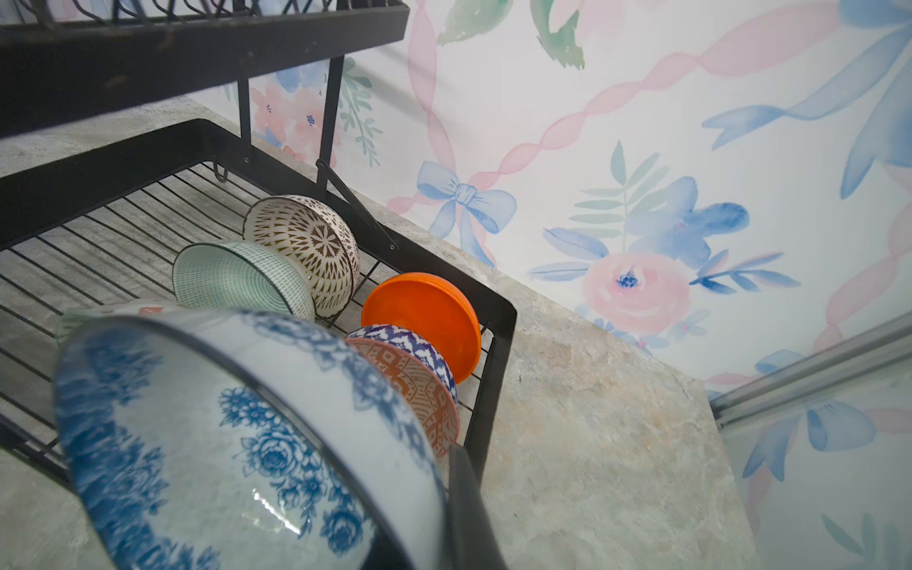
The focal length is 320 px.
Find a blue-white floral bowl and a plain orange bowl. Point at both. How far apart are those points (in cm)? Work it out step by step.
Blue-white floral bowl: pixel (213, 481), depth ≈ 11.8 cm
Plain orange bowl: pixel (416, 301), depth ≈ 29.7 cm
Offset in the image plane ≈ 8.4 cm
Depth offset = 29.7 - 11.8 = 17.9 cm
Straight-line distance = sqrt(offset in the image plane^2 + depth offset^2) = sqrt(8.4^2 + 17.9^2) = 19.8 cm
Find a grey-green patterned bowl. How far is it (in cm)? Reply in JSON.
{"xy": [226, 274], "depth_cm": 27.0}
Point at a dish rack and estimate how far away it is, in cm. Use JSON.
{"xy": [102, 212], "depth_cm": 32.1}
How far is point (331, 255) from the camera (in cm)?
27.6
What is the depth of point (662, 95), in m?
0.317
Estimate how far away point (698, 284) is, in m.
0.413
